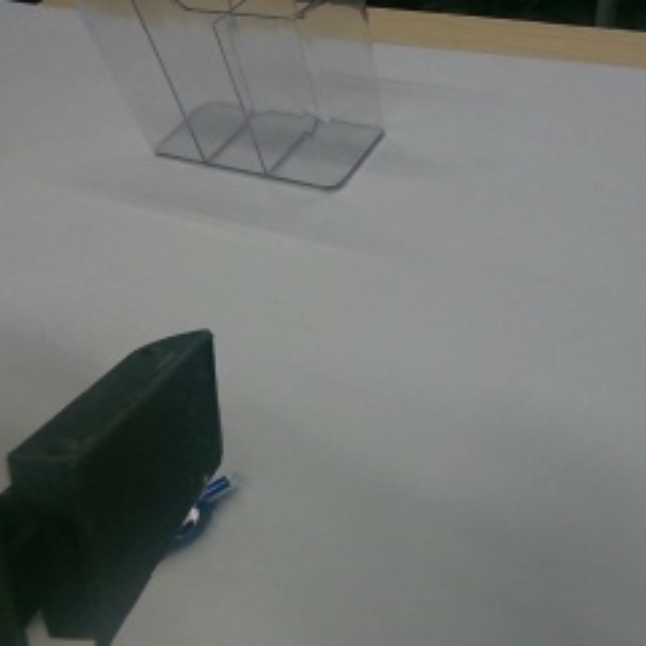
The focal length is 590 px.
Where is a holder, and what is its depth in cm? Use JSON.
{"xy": [257, 82], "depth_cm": 25.9}
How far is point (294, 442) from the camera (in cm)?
20.6
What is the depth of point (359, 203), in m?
0.288
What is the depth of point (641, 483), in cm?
18.4
